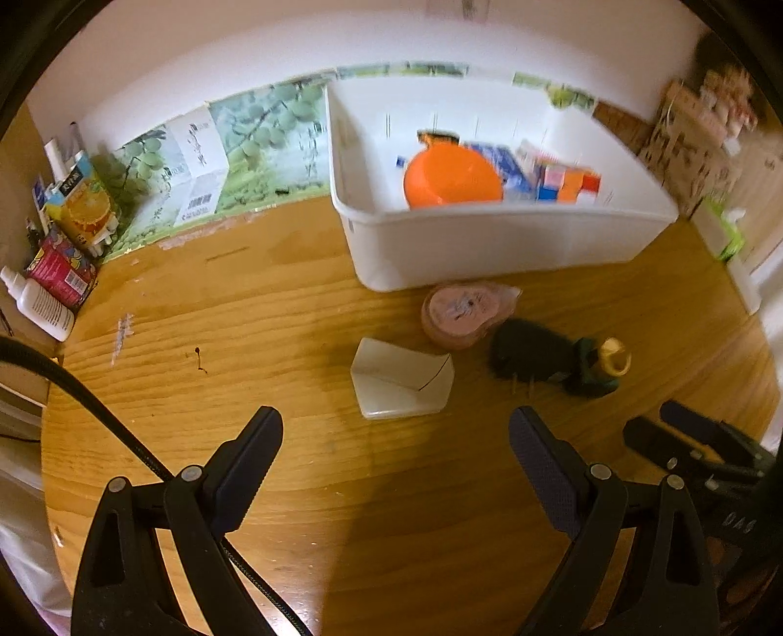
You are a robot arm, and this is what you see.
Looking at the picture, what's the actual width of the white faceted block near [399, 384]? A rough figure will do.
4 cm
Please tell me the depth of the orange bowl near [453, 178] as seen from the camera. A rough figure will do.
18 cm
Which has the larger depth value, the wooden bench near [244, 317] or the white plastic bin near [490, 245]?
the wooden bench
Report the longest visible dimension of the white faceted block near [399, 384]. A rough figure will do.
6 cm
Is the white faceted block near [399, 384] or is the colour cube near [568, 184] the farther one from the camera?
the colour cube
